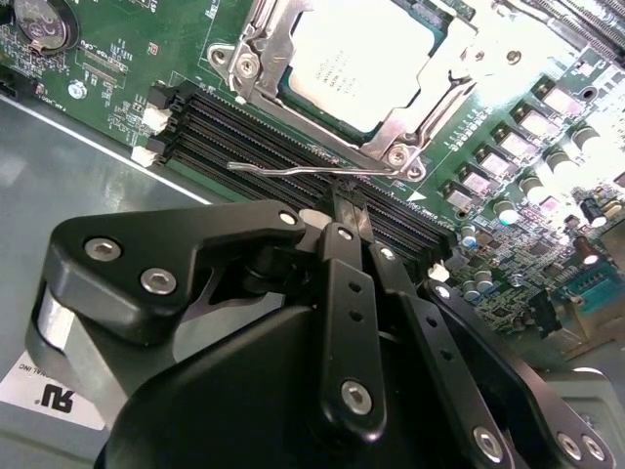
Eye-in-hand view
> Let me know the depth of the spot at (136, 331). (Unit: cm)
It's 6.8 centimetres away.
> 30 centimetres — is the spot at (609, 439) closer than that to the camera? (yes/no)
yes
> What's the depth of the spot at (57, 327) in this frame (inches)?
I'd say 2.9 inches.
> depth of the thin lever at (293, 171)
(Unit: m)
I'd estimate 0.175 metres.
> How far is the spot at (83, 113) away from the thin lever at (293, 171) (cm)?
My estimate is 10.2 centimetres.
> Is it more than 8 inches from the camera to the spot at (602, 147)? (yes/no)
no
